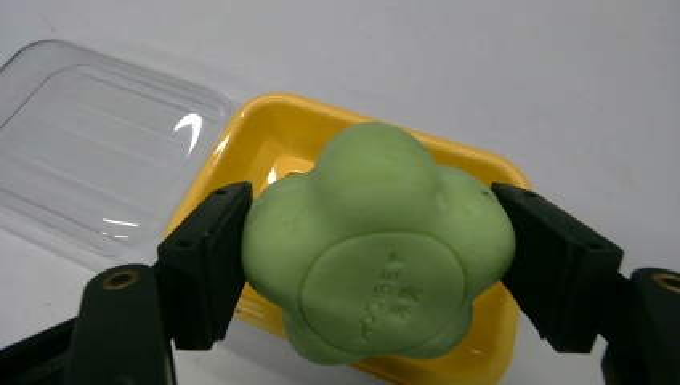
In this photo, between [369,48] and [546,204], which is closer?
[546,204]

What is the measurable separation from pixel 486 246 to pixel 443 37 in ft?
0.604

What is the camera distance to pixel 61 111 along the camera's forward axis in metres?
0.198

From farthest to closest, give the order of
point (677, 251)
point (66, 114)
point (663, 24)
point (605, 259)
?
point (663, 24)
point (66, 114)
point (677, 251)
point (605, 259)

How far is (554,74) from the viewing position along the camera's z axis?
0.671ft

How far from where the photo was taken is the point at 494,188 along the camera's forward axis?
96 millimetres

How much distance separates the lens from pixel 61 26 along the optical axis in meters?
0.225

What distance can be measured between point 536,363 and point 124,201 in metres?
0.204

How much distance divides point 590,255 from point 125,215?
0.612 feet

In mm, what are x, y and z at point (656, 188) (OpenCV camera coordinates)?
(160, -3, 174)

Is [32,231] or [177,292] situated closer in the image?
[177,292]

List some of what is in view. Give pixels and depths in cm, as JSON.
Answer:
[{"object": "lid", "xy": [97, 151], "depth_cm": 18.7}, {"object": "shallow yellow tray", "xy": [265, 145], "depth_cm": 16.6}, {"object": "lumpy green ball", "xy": [377, 247], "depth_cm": 6.8}]

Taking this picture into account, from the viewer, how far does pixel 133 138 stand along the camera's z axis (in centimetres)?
19.0

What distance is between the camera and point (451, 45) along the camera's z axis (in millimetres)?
215

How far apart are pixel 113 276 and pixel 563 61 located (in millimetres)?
248

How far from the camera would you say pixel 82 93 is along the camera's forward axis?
0.203 m

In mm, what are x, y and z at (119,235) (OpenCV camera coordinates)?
(-106, 20, 167)

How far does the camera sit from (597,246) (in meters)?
0.069
